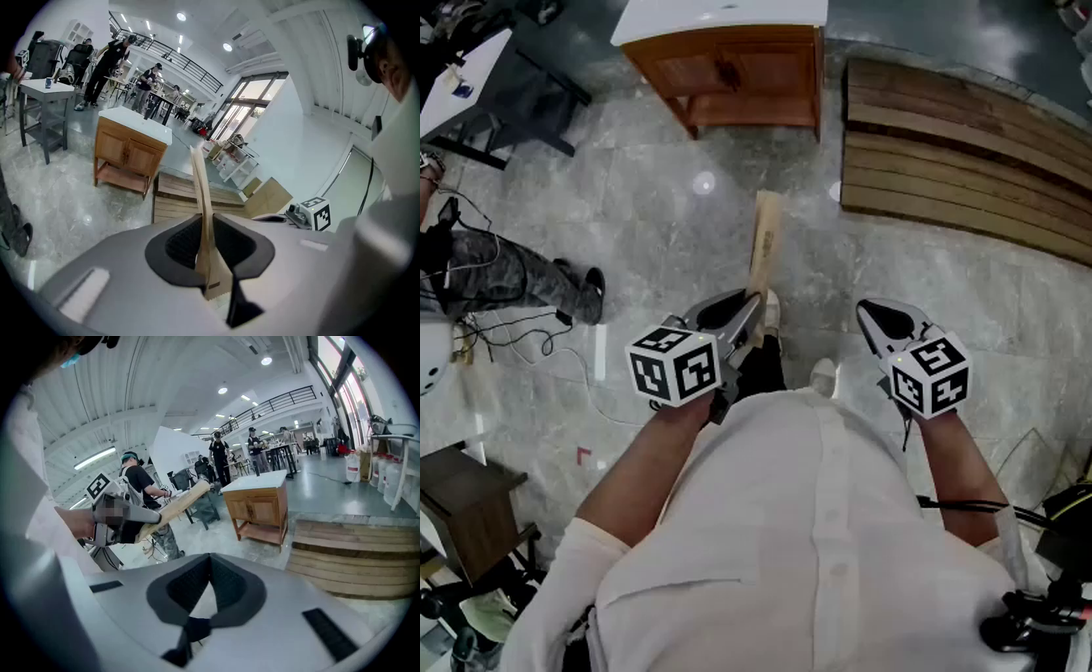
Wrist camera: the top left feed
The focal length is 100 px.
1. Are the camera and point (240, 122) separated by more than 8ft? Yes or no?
yes
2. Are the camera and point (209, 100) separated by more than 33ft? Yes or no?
no
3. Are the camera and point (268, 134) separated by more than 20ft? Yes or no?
no
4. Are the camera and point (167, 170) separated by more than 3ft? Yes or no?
yes
